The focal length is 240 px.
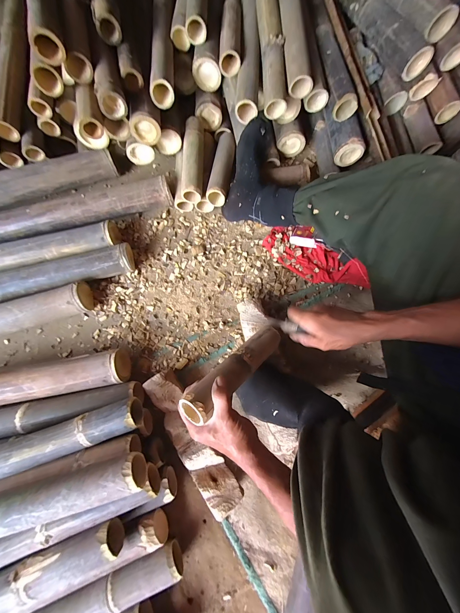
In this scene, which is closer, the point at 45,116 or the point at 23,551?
the point at 23,551

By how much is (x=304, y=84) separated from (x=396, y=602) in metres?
0.79

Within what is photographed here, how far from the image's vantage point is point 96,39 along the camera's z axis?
530 millimetres

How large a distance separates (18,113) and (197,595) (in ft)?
3.81

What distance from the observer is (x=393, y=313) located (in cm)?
39.7

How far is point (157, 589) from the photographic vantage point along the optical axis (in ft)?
1.43

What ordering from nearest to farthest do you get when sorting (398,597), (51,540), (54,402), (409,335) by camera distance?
(398,597)
(409,335)
(51,540)
(54,402)

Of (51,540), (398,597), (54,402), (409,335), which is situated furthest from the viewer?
(54,402)

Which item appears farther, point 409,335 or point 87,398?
point 87,398

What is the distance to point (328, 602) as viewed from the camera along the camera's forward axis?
122 mm

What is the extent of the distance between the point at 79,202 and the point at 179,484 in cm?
72.2

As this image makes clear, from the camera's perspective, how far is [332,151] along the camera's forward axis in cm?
64.7

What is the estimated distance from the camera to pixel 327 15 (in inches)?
25.03

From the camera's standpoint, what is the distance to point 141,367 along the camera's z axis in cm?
58.1

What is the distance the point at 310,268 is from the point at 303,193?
0.19 m

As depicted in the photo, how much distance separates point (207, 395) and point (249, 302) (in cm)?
24.8

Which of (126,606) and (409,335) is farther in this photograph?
(126,606)

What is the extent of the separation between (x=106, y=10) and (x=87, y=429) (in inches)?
33.33

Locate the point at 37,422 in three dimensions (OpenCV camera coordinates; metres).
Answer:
(-0.407, 0.245, 0.507)

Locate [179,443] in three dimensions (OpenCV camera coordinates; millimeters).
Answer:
(-106, 287, 502)

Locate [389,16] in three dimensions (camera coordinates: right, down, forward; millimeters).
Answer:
(378, -687, 568)

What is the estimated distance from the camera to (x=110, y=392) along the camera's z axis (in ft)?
1.73

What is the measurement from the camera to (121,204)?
0.64m
